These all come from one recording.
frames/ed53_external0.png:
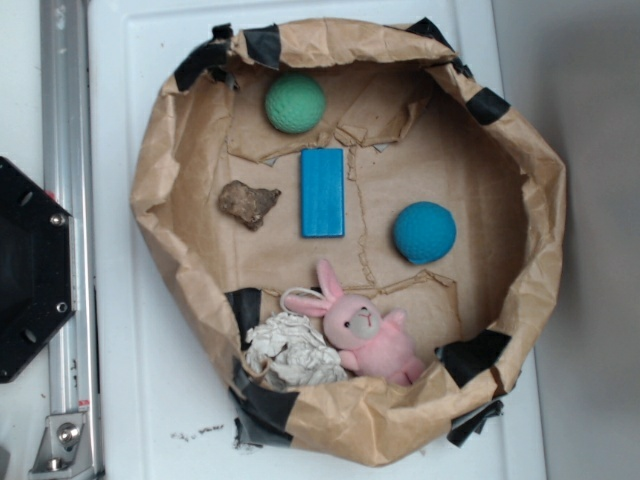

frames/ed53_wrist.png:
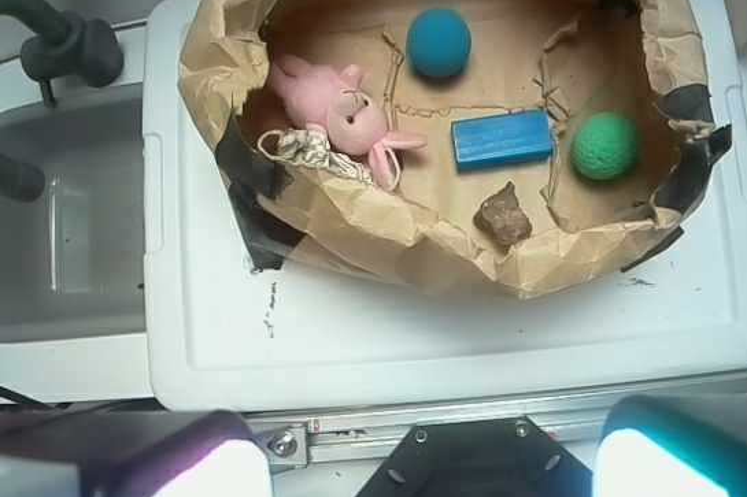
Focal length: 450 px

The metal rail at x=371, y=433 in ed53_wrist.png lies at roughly 28 cm from the camera.
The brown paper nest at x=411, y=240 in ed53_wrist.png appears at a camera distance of 19 cm.
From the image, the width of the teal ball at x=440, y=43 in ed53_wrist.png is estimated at 4 cm.
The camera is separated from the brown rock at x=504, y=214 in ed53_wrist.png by 27 cm.
